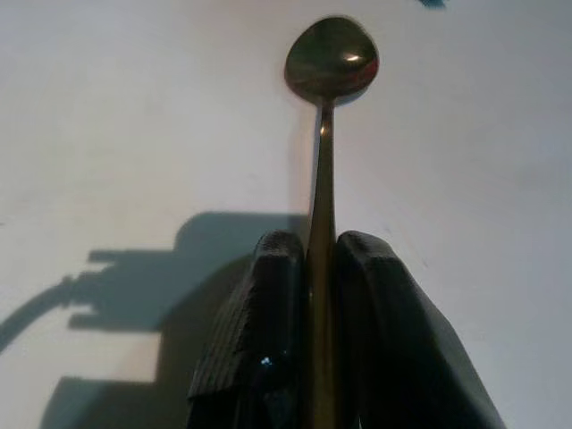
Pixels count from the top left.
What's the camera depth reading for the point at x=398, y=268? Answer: 73 mm
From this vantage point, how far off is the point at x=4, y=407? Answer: 93 mm
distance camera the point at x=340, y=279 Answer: 90 mm
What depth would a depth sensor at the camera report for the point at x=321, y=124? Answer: 143 mm
